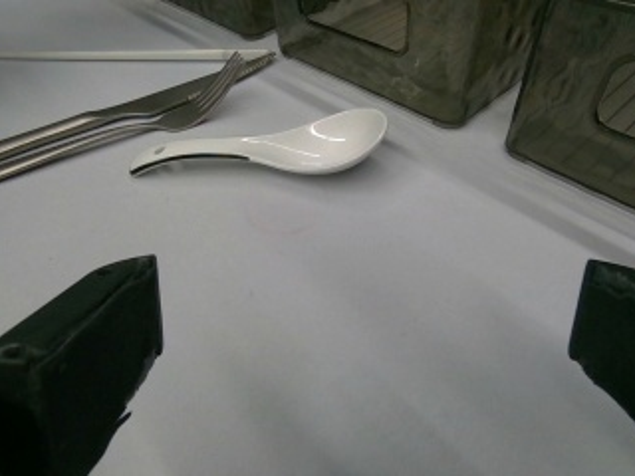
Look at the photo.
The camera is separated from point [40, 238] by 0.201 m.
distance from point [40, 238] to point [28, 332] is roughly 0.167 m
The depth of point [608, 336] is 0.077 m.
Of point [508, 54] and point [256, 90], the one farther from the camera is point [256, 90].
Checking point [28, 332] against point [266, 181], the farther from the camera turns out to be point [266, 181].
